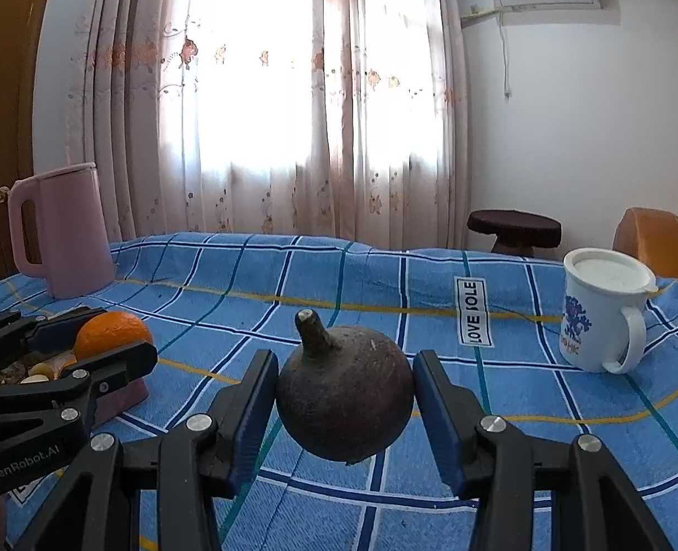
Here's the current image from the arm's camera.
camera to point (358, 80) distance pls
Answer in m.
Roughly 1.463 m.

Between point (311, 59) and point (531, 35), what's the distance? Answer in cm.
Roughly 171.9 cm in a straight line.

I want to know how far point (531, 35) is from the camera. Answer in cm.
Around 167.3 cm.

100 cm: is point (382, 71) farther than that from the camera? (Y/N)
Y

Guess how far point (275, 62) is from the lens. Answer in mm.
Roughly 1182 mm.

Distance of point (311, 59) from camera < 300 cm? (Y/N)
Y

